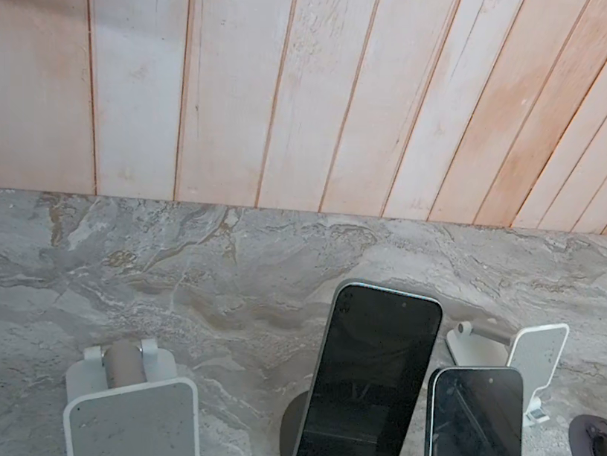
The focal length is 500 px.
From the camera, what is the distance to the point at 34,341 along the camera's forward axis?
421 mm

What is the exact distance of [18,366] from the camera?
1.333ft

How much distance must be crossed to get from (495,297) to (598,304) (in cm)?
16.6

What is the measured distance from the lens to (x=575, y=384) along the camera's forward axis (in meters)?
0.482

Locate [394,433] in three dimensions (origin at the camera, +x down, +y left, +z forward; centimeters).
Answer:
(13.1, -6.2, 33.1)

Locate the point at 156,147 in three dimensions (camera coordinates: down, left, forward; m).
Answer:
(-0.066, 0.124, 0.525)

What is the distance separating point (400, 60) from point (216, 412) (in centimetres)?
33.7

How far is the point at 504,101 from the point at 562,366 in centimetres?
28.8

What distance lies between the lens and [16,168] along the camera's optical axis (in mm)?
521

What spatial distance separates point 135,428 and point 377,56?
13.92 inches

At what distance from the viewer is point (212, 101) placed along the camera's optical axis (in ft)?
1.652

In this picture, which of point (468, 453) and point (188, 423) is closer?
point (468, 453)

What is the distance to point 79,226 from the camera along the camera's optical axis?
500 mm

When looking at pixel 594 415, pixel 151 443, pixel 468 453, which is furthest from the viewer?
pixel 594 415

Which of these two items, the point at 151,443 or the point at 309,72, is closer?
the point at 151,443

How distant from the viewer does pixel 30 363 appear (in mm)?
409

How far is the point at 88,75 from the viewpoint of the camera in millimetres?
477

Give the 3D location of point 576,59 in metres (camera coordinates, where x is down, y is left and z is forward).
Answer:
(-0.179, -0.303, 0.515)

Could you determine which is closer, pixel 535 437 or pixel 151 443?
pixel 151 443

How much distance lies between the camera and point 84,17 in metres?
0.450

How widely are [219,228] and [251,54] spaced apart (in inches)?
6.11

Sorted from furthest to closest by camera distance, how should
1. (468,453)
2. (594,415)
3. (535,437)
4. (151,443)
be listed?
1. (594,415)
2. (535,437)
3. (151,443)
4. (468,453)

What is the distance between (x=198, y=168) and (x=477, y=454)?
373mm
